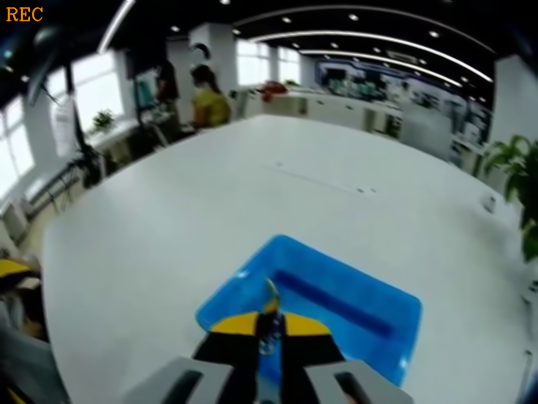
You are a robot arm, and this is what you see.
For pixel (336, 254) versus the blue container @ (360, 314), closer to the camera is the blue container @ (360, 314).
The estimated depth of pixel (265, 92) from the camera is 2.69 m.
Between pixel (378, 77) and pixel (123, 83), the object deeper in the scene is pixel (378, 77).
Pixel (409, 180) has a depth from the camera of 0.43 m.
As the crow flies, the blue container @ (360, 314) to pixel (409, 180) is 0.42 m.
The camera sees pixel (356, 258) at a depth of 0.24 m.
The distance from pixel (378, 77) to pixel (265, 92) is 3.45 m.
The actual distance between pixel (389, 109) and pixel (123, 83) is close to 4.80 m.
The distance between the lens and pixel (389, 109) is 2.15 m.
